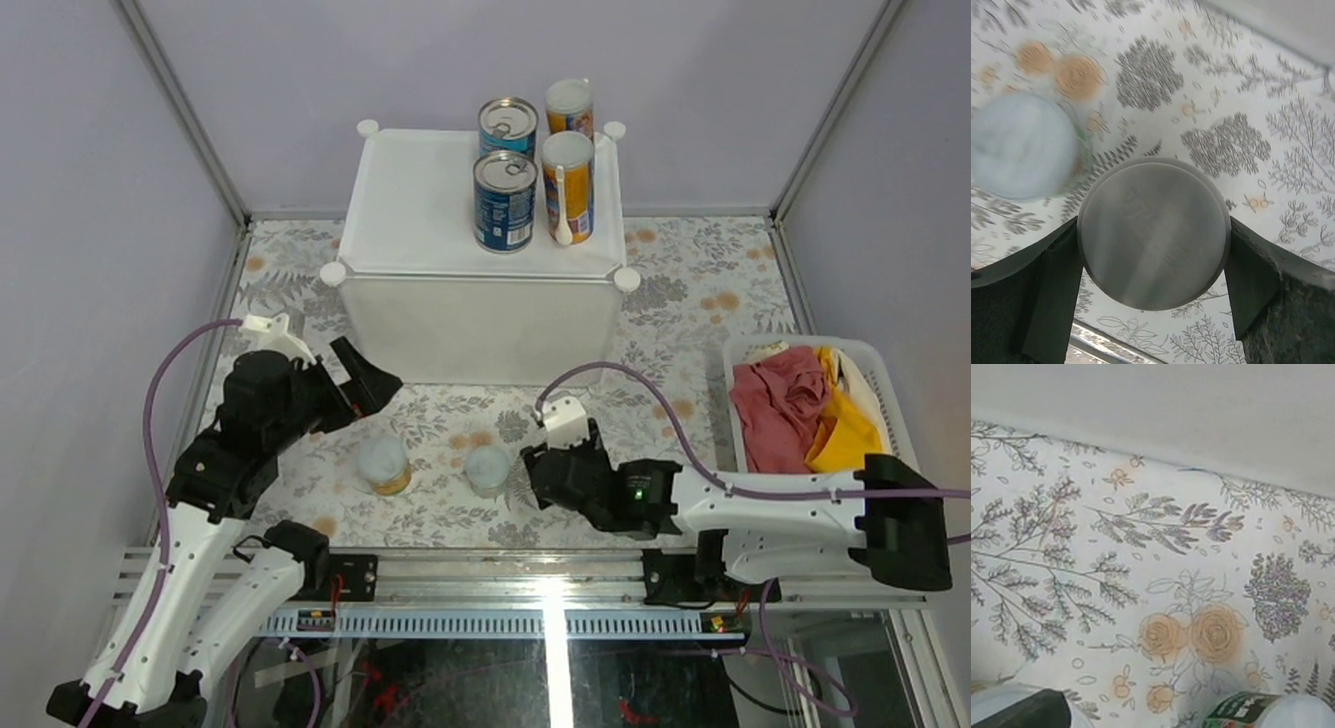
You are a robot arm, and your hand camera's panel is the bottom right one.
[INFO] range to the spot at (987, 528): 14 in.
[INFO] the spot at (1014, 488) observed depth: 14 in.
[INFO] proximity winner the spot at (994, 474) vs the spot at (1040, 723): The spot at (1040, 723).
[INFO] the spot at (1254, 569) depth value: 17 in.
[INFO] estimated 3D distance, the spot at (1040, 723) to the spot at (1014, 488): 10 in.
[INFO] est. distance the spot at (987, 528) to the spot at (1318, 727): 9 in.
